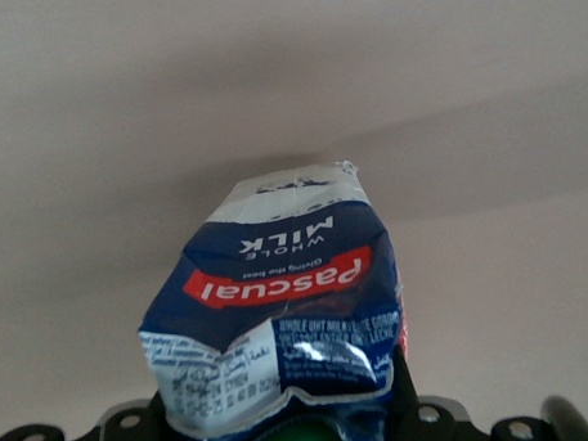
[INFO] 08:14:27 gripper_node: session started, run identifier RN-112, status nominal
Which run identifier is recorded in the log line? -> The recorded run identifier is RN-112.
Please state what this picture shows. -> The picture shows a crumpled blue and white Pascual whole milk package, with its lettering upside down, in front of a plain pale surface.
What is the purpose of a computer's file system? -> A file system organises how data is stored on and retrieved from a storage device.
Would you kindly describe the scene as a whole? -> A dark blue and white milk package with a red brand label appears upside down in the middle of the view. Black gripper parts with round metallic fasteners are visible along the bottom edge. The background is a plain greyish surface with soft shadows.
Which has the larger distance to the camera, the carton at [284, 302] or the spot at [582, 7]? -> The spot at [582, 7]
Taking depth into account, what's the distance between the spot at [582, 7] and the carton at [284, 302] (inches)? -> About 12 in
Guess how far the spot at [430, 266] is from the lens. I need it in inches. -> About 16 in
